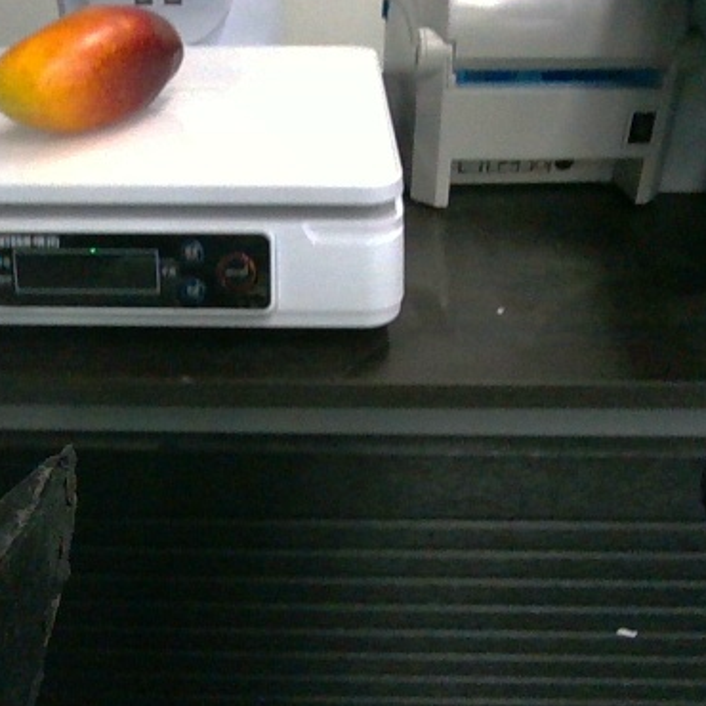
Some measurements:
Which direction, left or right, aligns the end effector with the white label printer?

Right

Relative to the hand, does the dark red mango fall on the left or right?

Left

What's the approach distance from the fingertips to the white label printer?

0.427 m

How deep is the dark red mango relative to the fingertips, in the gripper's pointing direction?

0.310 m

